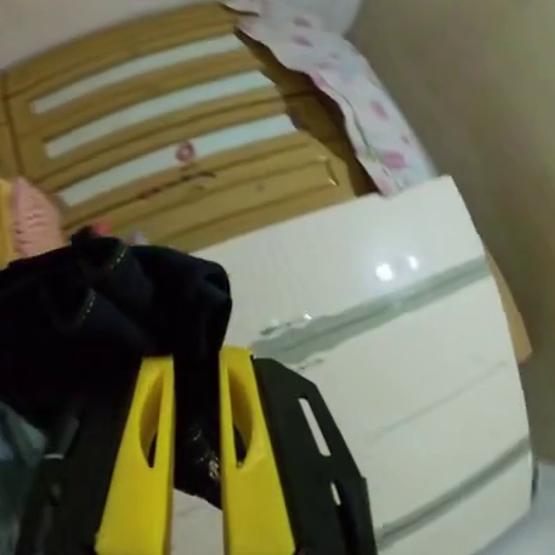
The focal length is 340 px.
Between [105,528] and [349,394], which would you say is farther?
[349,394]

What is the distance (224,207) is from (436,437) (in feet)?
4.50

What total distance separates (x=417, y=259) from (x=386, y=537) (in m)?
1.25

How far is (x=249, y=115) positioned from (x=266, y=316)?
0.89m

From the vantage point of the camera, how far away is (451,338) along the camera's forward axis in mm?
1463

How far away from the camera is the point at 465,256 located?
1539mm

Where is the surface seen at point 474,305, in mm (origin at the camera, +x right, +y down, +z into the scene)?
(935, 82, 1513)

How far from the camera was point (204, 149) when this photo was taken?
1.43 meters

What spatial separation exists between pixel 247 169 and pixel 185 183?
0.27m

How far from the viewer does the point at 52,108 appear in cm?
138.3

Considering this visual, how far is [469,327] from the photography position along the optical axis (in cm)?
149.2

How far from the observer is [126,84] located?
4.774 ft

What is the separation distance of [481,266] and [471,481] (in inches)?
40.61

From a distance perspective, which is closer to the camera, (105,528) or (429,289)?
(105,528)

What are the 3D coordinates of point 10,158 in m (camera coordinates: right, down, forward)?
(-1.225, -0.668, 1.296)

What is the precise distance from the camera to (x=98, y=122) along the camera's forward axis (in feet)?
4.62

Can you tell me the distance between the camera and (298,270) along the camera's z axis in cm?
136.1

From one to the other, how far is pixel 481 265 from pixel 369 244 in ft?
2.02

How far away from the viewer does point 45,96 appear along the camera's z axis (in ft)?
4.55

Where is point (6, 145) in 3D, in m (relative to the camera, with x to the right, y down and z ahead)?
(-1.261, -0.753, 1.303)

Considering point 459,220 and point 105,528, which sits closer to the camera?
point 105,528
